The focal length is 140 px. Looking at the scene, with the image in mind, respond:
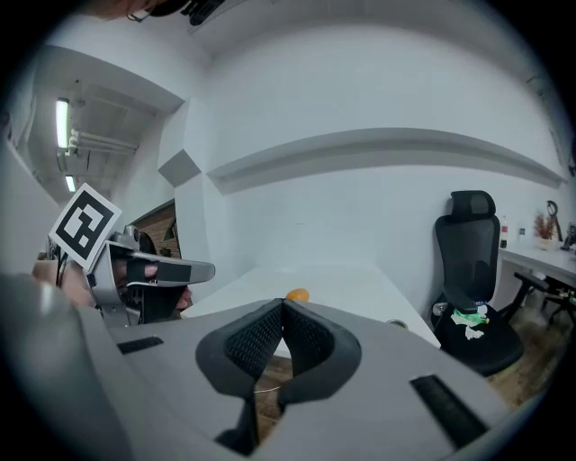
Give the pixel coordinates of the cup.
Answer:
(397,322)

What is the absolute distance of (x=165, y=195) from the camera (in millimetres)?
1082

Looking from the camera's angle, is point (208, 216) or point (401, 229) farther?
point (208, 216)

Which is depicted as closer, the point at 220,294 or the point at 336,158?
the point at 220,294

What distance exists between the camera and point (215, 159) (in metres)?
0.792

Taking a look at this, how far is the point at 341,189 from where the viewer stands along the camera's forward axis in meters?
0.718

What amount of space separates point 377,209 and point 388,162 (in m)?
0.281

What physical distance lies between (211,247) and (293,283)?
0.600 metres

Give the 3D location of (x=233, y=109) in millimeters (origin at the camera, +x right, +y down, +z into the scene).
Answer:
(-368, -836, 715)

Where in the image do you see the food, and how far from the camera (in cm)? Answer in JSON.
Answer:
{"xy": [297, 294], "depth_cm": 41.2}

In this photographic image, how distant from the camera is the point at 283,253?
865 millimetres

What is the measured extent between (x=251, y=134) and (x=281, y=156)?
0.728 ft

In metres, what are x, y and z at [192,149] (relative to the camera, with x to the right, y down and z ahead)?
(-0.628, -0.536, 0.714)

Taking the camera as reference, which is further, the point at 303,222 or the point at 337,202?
the point at 303,222

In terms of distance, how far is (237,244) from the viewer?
0.977 meters

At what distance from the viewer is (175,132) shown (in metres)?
0.688

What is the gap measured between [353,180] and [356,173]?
0.047 m

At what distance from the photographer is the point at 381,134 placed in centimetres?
54.2

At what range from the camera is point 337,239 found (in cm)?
75.0
